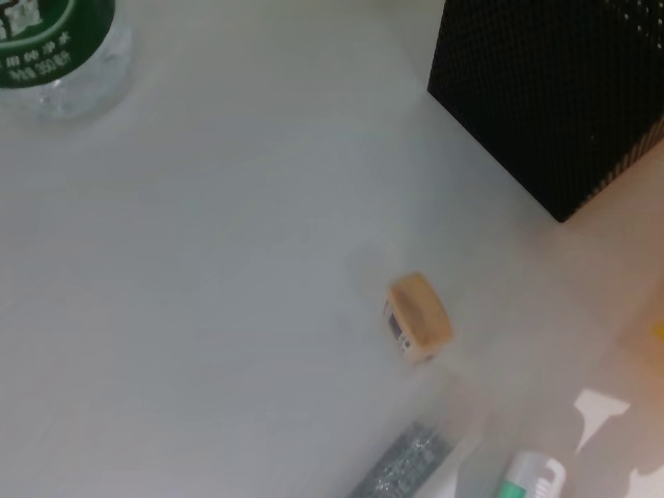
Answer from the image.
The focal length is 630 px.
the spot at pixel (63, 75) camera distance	19.5 centimetres
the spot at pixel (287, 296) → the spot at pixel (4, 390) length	9.5 centimetres
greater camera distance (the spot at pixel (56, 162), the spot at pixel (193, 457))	the spot at pixel (56, 162)
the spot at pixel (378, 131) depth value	23.0 centimetres
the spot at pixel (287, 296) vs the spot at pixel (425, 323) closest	the spot at pixel (425, 323)
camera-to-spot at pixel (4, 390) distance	20.3 centimetres
